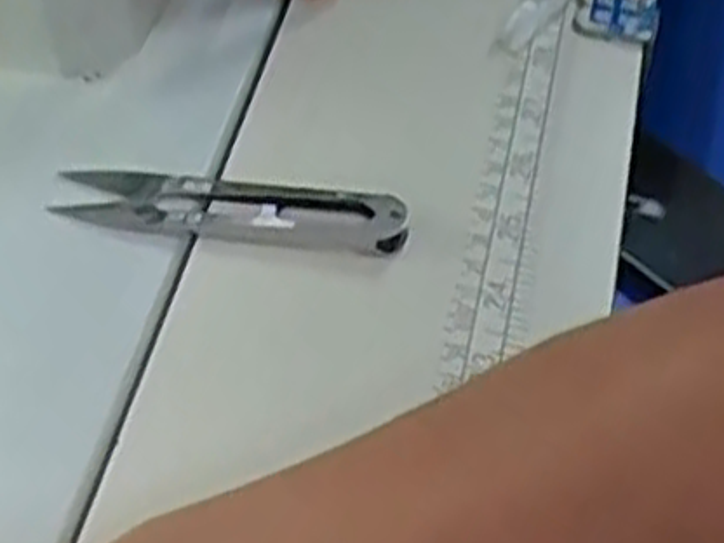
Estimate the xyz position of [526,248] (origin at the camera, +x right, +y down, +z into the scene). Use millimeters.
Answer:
(49, -7, 359)

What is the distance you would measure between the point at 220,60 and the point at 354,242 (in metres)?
0.09

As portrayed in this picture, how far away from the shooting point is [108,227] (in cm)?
35.5

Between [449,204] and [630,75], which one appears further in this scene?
[630,75]

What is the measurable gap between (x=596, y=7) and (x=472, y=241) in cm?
11.8

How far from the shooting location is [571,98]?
1.308ft

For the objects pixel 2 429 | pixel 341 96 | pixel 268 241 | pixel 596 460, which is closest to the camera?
pixel 596 460

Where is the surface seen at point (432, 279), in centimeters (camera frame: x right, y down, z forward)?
(2.0, 0.2, 35.2)

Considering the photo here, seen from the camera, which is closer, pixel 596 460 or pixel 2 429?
pixel 596 460

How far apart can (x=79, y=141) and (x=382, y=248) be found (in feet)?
0.33

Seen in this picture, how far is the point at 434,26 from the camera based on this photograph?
1.370 feet

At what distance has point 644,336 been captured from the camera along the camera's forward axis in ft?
0.91

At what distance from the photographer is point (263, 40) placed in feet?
1.34

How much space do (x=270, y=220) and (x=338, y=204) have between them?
20 mm

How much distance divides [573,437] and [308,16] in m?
0.21

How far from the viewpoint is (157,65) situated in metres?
0.40

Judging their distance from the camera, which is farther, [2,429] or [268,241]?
[268,241]

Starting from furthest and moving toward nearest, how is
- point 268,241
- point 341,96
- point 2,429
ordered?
point 341,96, point 268,241, point 2,429

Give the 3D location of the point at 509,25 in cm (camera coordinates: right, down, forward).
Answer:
(5.0, -8.5, 41.6)

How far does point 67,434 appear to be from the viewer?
311 mm

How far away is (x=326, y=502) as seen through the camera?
0.818ft

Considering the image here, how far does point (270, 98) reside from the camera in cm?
39.4

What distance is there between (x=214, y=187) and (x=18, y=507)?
0.370 ft
